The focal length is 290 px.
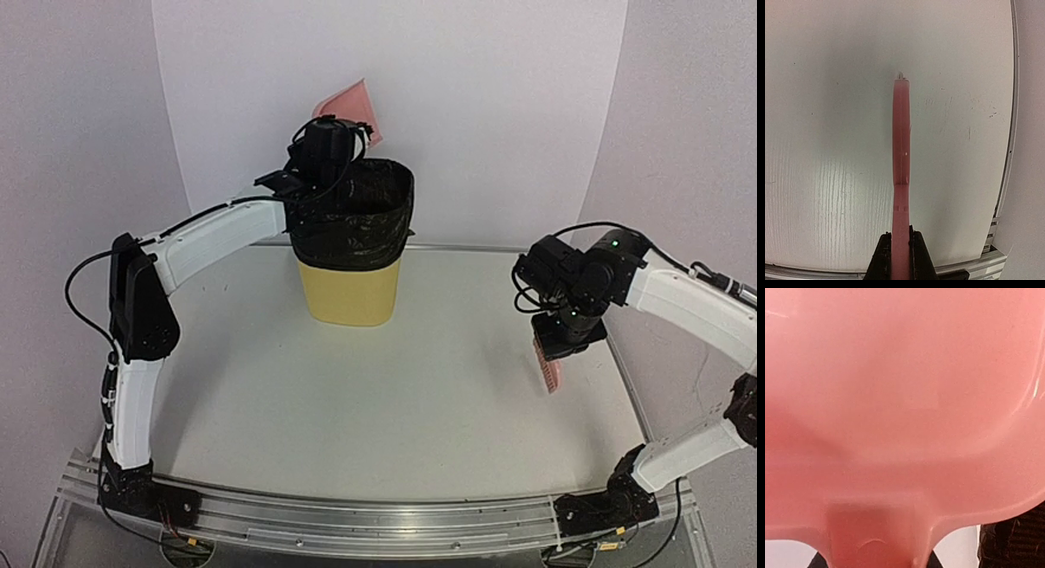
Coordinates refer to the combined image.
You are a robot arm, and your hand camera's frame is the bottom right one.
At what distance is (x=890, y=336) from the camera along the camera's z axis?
0.258 feet

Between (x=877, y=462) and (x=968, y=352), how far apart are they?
0.143ft

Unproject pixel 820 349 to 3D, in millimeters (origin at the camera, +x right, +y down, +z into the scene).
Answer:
(-23, -21, 75)

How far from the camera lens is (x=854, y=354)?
0.078 metres

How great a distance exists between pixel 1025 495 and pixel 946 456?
2.8 centimetres

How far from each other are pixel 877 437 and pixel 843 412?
0.50 inches

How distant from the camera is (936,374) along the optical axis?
0.085 m

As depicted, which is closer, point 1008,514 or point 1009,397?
point 1008,514

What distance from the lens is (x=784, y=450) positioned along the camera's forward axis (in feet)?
0.267

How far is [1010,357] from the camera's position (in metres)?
0.088

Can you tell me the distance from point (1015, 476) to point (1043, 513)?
0.496 feet

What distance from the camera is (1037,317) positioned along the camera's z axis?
85 mm

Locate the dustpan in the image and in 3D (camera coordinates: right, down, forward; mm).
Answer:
(865, 357), at (-11, -20, 79)

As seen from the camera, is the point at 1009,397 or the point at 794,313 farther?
the point at 1009,397

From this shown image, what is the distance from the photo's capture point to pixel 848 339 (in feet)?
0.250

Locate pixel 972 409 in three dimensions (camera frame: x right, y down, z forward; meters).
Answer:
(0.021, -0.006, 0.091)

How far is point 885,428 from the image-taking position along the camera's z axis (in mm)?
86
